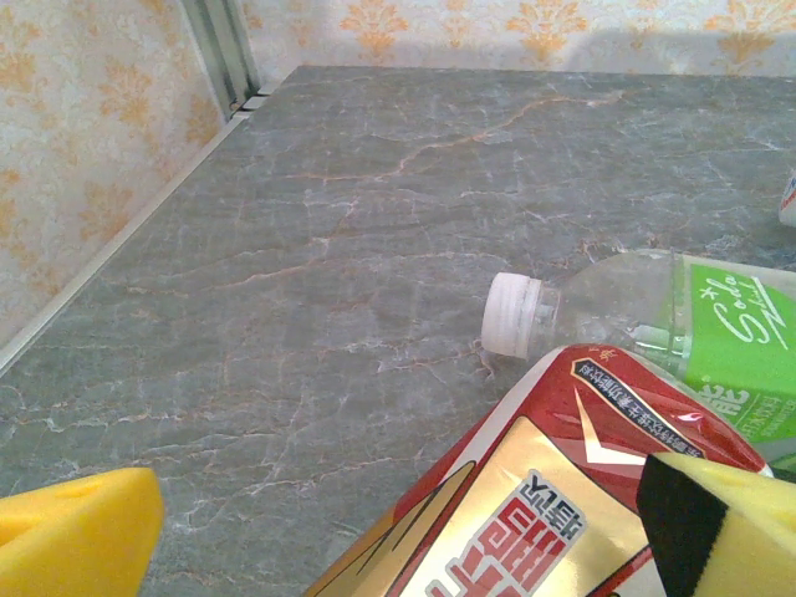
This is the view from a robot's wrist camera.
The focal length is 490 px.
For the fingertips to meet the red-and-gold labelled bottle at (535, 498), what sideways, vertical and forward/back shift is required? Answer in a sentence.
The displacement from the fingertips to the red-and-gold labelled bottle at (535, 498) in the end-effector frame is 3.1 centimetres right, 1.7 centimetres down and 1.1 centimetres forward.
How far ahead of your fingertips is the green-labelled bottle at (697, 330), counting only the way the gripper faces? Answer in a sentence.
Counting only the direction the gripper points, the green-labelled bottle at (697, 330) is ahead of the jaw tips by 6.2 centimetres.
how much do we shift the wrist sideways to center the fingers on the green-labelled bottle at (697, 330)
Answer in a sentence.
The lateral move that lines the hand up with the green-labelled bottle at (697, 330) is 9.1 centimetres right.
